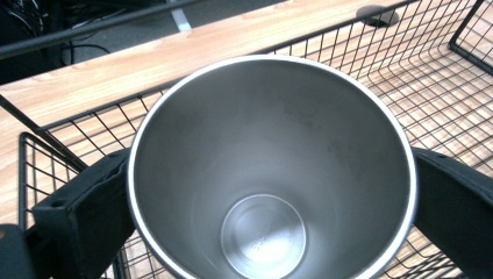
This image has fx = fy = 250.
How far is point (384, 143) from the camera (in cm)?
7.8
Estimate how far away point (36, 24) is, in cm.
120.6
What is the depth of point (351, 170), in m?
0.10
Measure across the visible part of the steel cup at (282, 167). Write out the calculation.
Actual span ≈ 7.8 cm
Endpoints: (128, 167), (416, 167)
Span in pixels = 416 - 128 = 288 px
